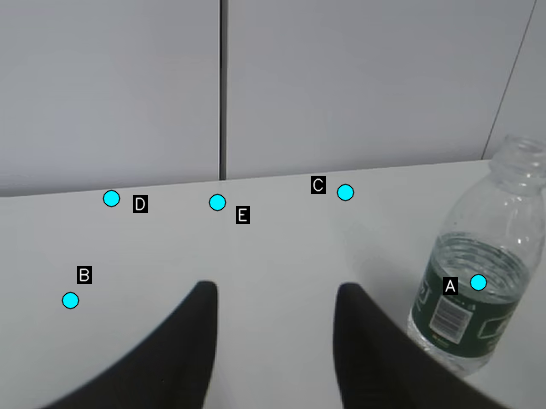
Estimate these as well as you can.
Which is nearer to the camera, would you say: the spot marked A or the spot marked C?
the spot marked A
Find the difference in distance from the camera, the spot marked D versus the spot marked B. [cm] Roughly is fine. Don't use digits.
thirteen centimetres
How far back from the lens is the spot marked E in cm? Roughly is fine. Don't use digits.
forty-eight centimetres
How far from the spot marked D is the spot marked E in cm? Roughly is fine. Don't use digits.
twelve centimetres
